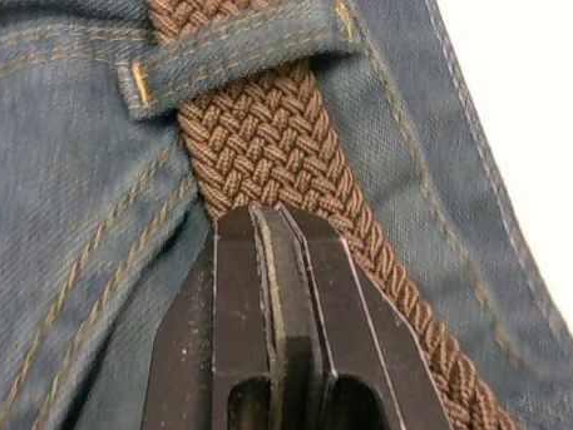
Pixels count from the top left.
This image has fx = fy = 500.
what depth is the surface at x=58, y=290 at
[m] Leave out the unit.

0.080

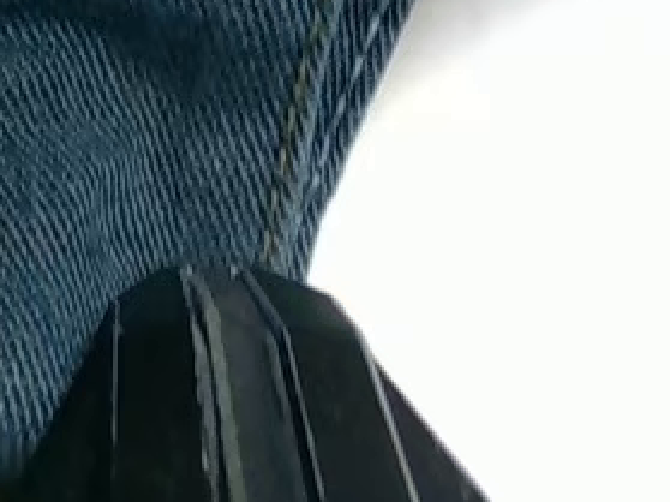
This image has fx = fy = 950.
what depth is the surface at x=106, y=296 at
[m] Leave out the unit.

0.095

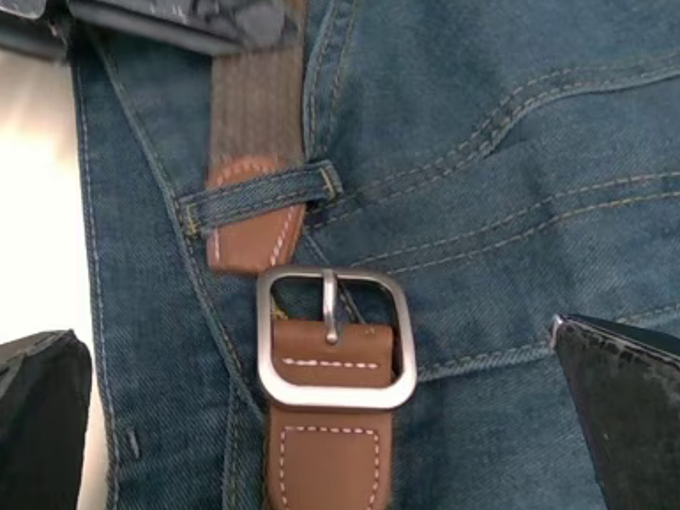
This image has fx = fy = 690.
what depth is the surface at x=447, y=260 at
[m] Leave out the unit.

0.207

